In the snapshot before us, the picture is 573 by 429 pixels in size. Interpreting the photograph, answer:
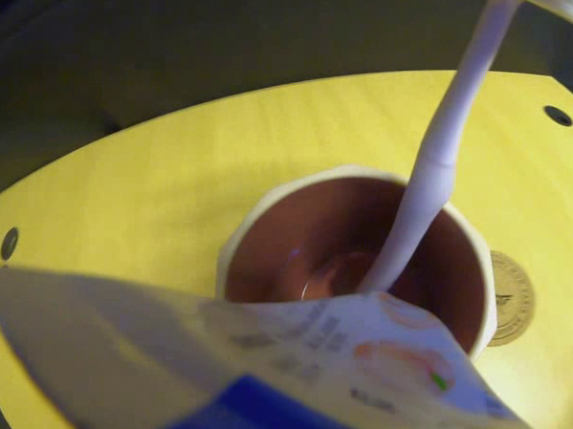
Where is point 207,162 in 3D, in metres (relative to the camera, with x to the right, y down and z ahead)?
(-0.087, -0.062, 0.318)

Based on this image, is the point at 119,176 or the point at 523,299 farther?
the point at 119,176

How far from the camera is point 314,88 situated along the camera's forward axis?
37.1cm

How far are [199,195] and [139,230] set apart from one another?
0.074 meters

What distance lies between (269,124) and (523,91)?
15.58 inches

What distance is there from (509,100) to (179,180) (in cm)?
45.0

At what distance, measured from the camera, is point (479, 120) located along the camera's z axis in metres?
0.310

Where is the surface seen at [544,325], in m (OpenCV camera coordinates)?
(0.212, 0.106, 0.173)

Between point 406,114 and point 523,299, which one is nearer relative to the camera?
point 523,299

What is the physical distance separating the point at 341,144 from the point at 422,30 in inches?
7.52

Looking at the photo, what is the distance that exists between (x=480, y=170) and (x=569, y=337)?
214 mm

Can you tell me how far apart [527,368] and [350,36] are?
1.351ft

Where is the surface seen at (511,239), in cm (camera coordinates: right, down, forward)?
(20.2, 2.3, 22.3)

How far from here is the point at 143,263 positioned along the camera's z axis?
0.863 ft

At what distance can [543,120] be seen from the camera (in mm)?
303

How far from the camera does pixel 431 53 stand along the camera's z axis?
1.041ft

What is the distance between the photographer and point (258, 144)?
1.060ft

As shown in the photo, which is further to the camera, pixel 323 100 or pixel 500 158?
pixel 323 100

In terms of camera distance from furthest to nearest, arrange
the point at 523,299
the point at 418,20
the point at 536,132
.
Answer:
the point at 536,132 → the point at 418,20 → the point at 523,299

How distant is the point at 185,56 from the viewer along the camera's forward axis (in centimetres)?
27.4

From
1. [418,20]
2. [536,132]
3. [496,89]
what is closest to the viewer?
[418,20]

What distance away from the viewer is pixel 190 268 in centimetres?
25.3

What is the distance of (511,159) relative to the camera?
0.272 metres
